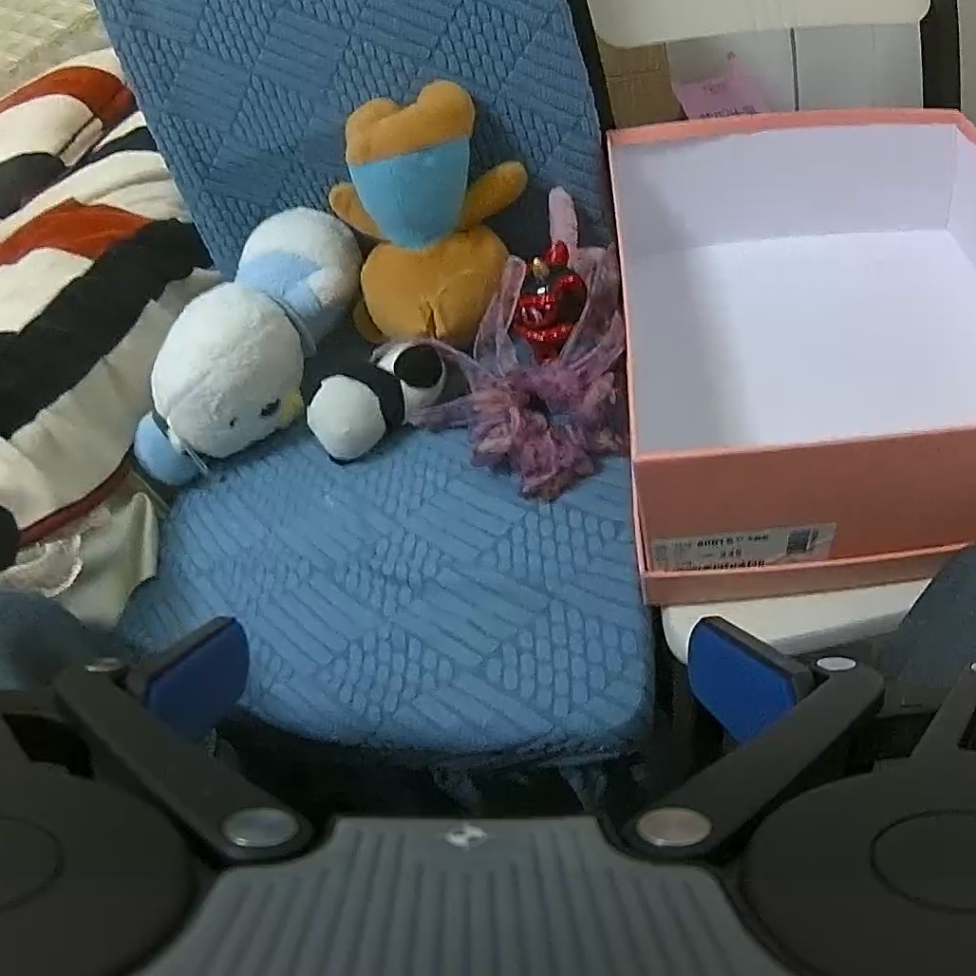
### With a horizontal ruler's zero at the left edge of the photo, which has the smaller reading, the small panda plush @ <354, 406> or the red ornament @ <550, 304>?
The small panda plush.

### If someone named the wrong side of the small panda plush @ <354, 406> for the red ornament @ <550, 304> from the camera's view, which side would a correction say: right or left?
Right.

